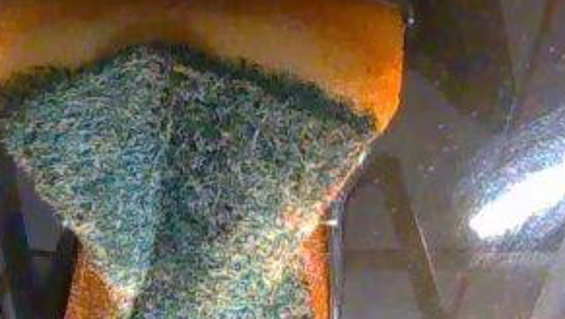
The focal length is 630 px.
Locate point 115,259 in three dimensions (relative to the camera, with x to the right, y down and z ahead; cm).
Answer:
(-2.1, 1.3, 8.3)

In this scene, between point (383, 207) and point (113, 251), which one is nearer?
point (113, 251)

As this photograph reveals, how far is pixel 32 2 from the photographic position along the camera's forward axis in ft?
0.240

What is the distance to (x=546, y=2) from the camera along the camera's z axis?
99 mm

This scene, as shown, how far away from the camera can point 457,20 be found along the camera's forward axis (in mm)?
101

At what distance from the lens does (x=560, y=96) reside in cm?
11.1

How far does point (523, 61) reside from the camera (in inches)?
4.17

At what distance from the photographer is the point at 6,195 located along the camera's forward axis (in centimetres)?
11.8

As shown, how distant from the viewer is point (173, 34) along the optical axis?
0.234 feet

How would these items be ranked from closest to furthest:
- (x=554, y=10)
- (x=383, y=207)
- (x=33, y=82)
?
(x=33, y=82), (x=554, y=10), (x=383, y=207)

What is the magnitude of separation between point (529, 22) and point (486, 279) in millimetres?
62

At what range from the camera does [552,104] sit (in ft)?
0.366

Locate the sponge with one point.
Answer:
[179, 232]

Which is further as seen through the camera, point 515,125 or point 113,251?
point 515,125

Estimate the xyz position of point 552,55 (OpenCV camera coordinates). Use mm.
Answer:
(47, -18, 105)

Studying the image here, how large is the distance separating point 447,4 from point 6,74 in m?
0.065

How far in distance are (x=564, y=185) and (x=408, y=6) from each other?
0.053 metres
